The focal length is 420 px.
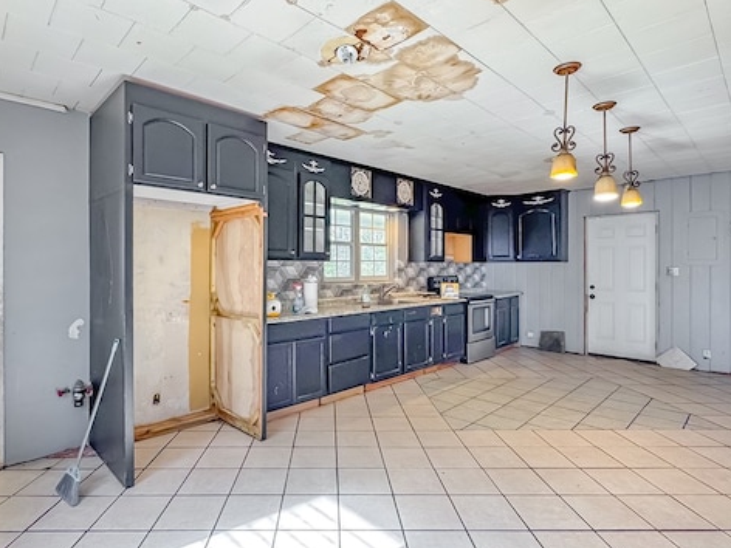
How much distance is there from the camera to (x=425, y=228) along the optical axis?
5.96 meters

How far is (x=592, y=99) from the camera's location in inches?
125

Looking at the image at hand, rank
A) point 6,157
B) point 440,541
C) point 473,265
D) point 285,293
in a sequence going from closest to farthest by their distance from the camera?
point 440,541 < point 6,157 < point 285,293 < point 473,265

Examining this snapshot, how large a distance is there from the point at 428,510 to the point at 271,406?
1700 millimetres

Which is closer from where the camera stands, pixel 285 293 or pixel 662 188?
pixel 285 293

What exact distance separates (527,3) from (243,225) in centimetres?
238

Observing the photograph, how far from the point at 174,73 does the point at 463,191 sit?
520cm

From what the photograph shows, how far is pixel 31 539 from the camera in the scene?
1.97 meters

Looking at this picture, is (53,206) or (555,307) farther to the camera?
(555,307)

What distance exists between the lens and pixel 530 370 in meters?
5.83

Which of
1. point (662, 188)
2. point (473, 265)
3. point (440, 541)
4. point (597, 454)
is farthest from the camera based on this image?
point (473, 265)

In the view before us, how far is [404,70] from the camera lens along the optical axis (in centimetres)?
255

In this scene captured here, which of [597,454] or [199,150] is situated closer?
[199,150]

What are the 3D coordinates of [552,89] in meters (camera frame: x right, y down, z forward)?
(1.20, -1.22, 2.94)

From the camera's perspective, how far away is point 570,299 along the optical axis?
699 cm

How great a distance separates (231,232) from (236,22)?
6.18 feet

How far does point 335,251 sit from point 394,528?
3270 mm

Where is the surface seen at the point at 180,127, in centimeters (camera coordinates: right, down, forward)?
(-125, -98, 269)

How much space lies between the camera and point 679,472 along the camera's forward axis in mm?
3093

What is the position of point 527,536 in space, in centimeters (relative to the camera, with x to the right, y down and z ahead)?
(80, 132, 228)

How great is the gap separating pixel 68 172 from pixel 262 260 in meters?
1.54

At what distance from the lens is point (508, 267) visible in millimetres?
7627

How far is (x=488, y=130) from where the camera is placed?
12.4 ft
